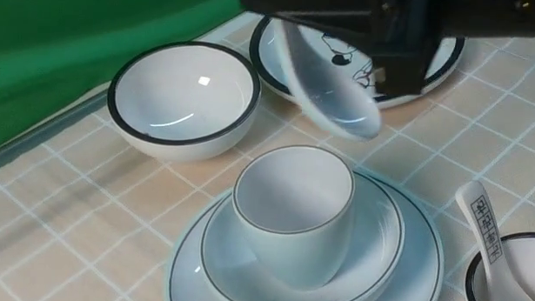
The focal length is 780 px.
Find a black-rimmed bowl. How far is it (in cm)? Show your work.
Location: (185, 98)
Opposite edges: (108, 112), (260, 91)
Size in pixels = √((260 − 108)² + (112 − 91)²) = 153 px
Real size ≈ 11.1 cm
Depth = focal length × real size / size in pixels = 780 × 11.1 / 153 = 56.6 cm
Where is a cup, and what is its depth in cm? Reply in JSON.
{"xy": [293, 208], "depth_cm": 48.7}
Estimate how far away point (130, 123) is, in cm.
57.9
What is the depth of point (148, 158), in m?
0.618
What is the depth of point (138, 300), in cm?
51.8
